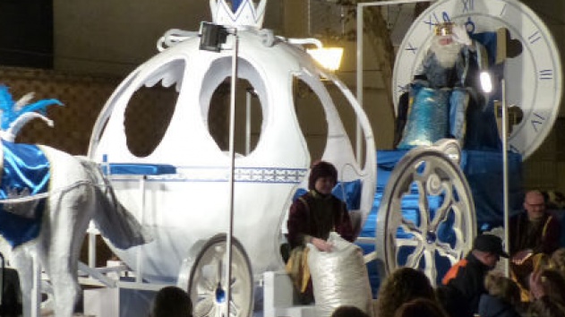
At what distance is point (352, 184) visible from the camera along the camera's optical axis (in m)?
9.65

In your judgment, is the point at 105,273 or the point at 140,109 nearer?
the point at 105,273

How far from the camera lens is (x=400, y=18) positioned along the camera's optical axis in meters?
20.4

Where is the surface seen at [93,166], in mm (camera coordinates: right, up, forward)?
(-1110, -45, 7913)

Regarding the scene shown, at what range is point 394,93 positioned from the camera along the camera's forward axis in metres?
12.2

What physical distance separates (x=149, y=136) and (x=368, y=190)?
7.11 meters

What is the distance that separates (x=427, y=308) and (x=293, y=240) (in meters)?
4.18

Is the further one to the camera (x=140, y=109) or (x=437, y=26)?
(x=140, y=109)

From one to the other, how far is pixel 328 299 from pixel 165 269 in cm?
135

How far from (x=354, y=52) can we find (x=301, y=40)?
10.5 m

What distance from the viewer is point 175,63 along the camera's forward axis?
32.2 ft

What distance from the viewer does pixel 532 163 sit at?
2728 cm

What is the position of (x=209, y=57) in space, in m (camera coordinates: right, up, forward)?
(-0.49, 0.69, 9.25)

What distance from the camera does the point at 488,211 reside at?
35.3 ft

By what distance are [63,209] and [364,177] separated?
2.66 m

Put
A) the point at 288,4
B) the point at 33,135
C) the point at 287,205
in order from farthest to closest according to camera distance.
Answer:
1. the point at 288,4
2. the point at 33,135
3. the point at 287,205

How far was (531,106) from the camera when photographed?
37.0ft

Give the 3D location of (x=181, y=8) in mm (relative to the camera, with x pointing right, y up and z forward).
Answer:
(-1363, 2027, 18255)

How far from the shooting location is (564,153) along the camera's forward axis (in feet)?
90.9

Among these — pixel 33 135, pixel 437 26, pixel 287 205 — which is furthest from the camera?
pixel 33 135

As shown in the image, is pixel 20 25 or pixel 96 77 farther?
pixel 20 25

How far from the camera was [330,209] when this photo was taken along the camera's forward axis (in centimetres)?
874

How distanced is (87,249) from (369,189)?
6.60 meters
